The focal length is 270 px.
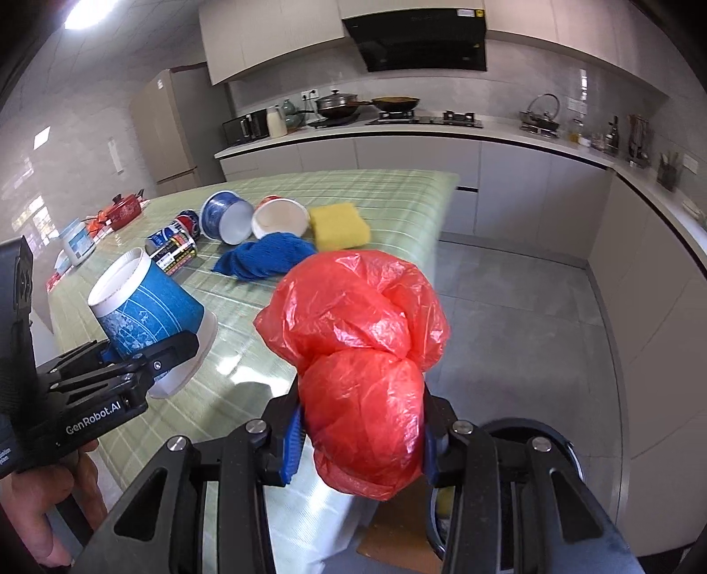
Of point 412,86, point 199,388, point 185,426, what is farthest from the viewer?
point 412,86

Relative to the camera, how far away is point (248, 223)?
1.275 ft

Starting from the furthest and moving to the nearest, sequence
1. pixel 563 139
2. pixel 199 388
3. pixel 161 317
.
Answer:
1. pixel 563 139
2. pixel 199 388
3. pixel 161 317

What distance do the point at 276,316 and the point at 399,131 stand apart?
1641 millimetres

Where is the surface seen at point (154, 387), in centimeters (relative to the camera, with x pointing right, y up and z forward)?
(-13.7, -6.6, 14.0)

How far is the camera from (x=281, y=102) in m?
2.01

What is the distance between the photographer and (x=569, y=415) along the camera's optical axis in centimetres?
77.9

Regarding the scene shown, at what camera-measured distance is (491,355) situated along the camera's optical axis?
3.584 ft

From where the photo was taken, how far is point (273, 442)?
70mm

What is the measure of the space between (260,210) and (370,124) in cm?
148.7

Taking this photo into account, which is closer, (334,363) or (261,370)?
(334,363)

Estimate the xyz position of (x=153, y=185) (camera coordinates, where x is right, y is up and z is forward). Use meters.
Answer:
(-2.159, 1.142, 2.226)

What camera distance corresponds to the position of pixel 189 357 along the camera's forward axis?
143 mm

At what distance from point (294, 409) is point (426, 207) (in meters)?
0.38

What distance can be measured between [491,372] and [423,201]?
0.93 metres

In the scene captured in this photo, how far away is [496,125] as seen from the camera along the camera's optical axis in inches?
52.77

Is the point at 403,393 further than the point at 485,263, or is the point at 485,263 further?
the point at 485,263

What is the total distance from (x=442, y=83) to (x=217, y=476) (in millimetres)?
2182

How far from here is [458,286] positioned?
145.5 cm

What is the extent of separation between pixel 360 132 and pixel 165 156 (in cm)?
186.1

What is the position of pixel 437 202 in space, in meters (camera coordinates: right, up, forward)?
(0.141, 0.144, 0.428)

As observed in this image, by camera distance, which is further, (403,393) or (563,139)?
(563,139)

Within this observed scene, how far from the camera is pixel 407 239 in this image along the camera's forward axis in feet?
1.09
